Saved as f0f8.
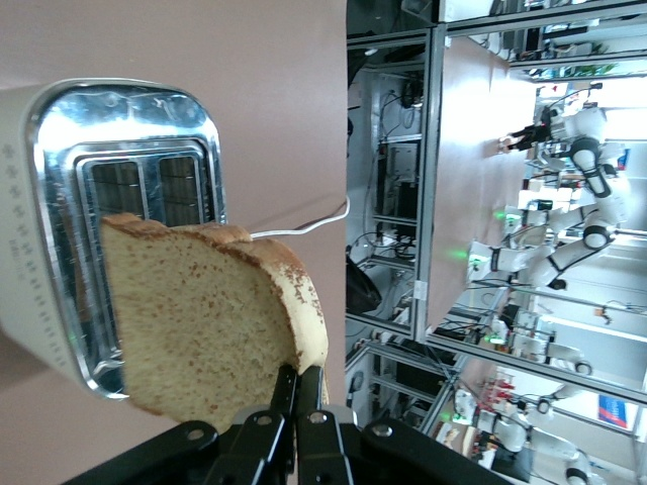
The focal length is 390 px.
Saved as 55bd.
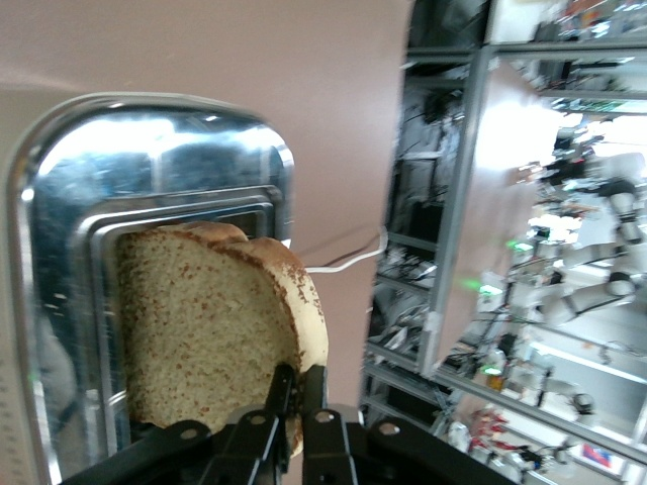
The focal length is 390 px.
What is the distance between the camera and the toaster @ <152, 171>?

Approximately 16.5 centimetres

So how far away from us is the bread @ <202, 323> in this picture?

Approximately 17.0 centimetres

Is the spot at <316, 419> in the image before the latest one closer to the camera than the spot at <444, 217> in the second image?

Yep

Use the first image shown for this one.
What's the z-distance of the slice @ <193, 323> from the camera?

Approximately 17.5 centimetres

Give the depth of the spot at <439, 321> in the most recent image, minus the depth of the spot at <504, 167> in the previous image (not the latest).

-97.4 centimetres

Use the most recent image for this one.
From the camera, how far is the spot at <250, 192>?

Approximately 21.4 centimetres

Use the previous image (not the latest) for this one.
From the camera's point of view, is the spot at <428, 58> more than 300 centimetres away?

Nope

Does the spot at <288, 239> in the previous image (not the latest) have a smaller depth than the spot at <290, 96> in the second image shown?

Nope

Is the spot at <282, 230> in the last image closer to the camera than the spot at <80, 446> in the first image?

Yep

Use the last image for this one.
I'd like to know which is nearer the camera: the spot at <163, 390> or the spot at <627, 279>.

The spot at <163, 390>

